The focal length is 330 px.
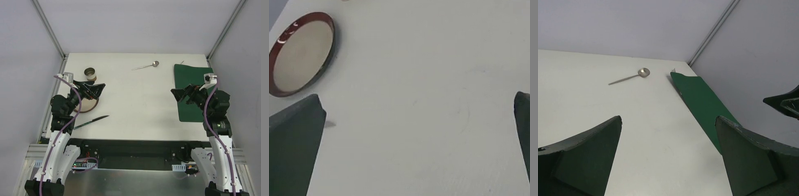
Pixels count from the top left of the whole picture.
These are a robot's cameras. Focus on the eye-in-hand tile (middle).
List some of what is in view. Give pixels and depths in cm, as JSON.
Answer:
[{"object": "plate", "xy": [301, 53], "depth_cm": 72.2}]

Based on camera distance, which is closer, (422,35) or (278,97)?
(422,35)

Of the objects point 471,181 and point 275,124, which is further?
point 471,181

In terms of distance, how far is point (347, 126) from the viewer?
0.575 m

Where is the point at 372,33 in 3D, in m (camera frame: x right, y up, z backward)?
(-0.051, 0.124, -0.633)

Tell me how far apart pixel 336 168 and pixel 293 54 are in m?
0.305

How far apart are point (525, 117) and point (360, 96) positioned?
0.467 m

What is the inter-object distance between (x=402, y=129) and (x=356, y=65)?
17.6 centimetres

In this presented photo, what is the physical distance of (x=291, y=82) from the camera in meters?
0.701

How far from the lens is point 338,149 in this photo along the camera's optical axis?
0.566 m

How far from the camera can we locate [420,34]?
1.858 feet

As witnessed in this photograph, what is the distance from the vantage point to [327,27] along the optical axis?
70.7 centimetres

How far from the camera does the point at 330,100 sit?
2.047 ft

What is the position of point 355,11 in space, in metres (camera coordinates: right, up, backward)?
(-0.092, 0.183, -0.690)

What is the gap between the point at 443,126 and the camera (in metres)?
0.475

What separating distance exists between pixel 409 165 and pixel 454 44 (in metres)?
0.196

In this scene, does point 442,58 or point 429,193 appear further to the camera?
point 442,58

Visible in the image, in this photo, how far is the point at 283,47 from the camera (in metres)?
0.766
